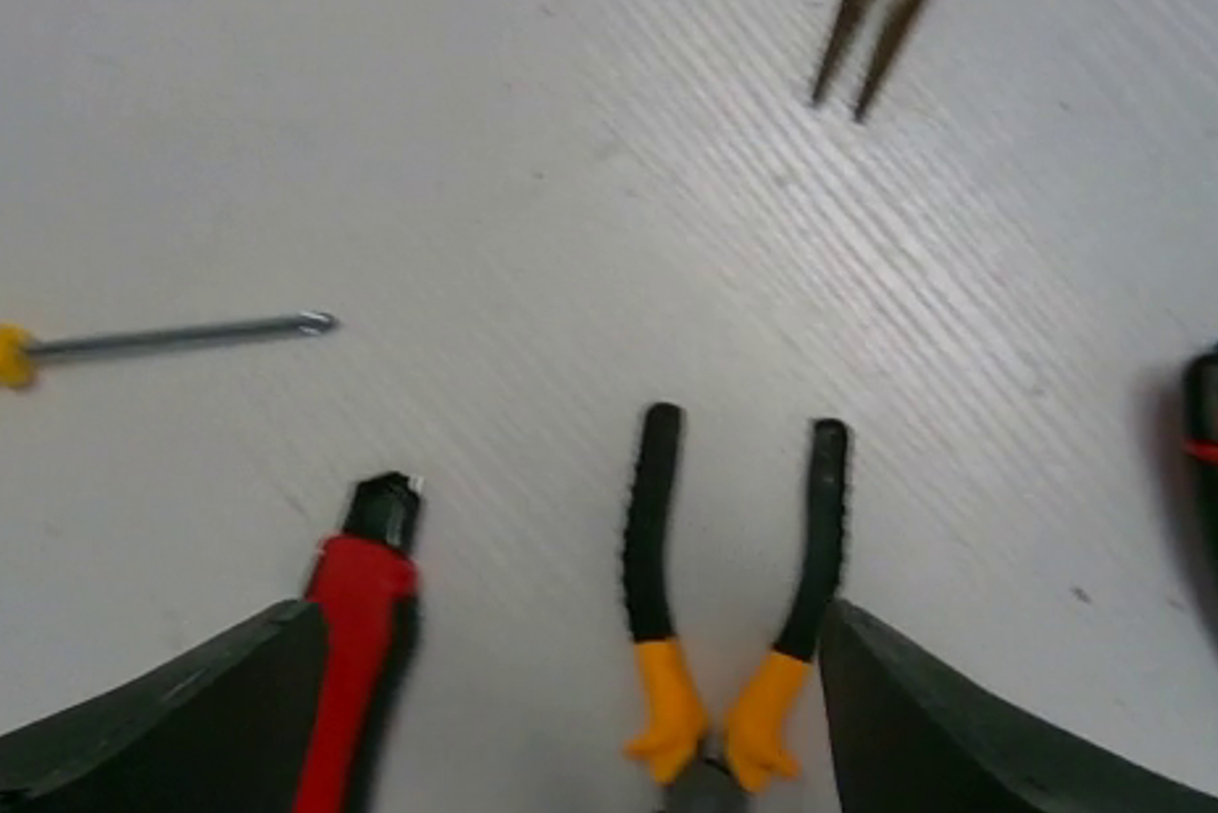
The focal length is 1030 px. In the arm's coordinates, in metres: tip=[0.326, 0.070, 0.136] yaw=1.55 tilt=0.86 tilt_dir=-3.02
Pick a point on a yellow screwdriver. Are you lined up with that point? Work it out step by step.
Yellow screwdriver: pixel (38, 351)
Where the gripper would land if lowered vertically: (662, 560)
Error right in the image ≈ -0.184 m
Error up in the image ≈ 0.057 m
Image right, in the arm's axes = (cos(yaw), sin(yaw)) = (cos(1.55), sin(1.55)) = (0.021, 1.000)
Image up, in the arm's axes = (-sin(yaw), cos(yaw)) = (-1.000, 0.021)
Move = error right × image right + error up × image up = -0.184 × (0.021, 1.000) + 0.057 × (-1.000, 0.021) = (-0.061, -0.183) m
Target = tip + move = (0.326, 0.070) + (-0.061, -0.183) = (0.265, -0.113) m
Length of the move = √((-0.061)² + (-0.183)²) = 0.193 m
Lined up (within 0.02 m)? 0.193 ≥ 0.02, so no
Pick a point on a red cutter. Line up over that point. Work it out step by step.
Red cutter: pixel (327, 788)
Where the gripper would land if lowered vertically: (662, 560)
Error right in the image ≈ -0.088 m
Error up in the image ≈ -0.062 m
Image right, in the arm's axes = (cos(yaw), sin(yaw)) = (cos(1.55), sin(1.55)) = (0.021, 1.000)
Image up, in the arm's axes = (-sin(yaw), cos(yaw)) = (-1.000, 0.021)
Move = error right × image right + error up × image up = -0.088 × (0.021, 1.000) + (-0.062) × (-1.000, 0.021) = (0.060, -0.089) m
Target = tip + move = (0.326, 0.070) + (0.060, -0.089) = (0.386, -0.019) m
Length of the move = √(0.060² + (-0.089)²) = 0.107 m
Lined up before the move (within 0.02 m)? 0.107 ≥ 0.02, so no
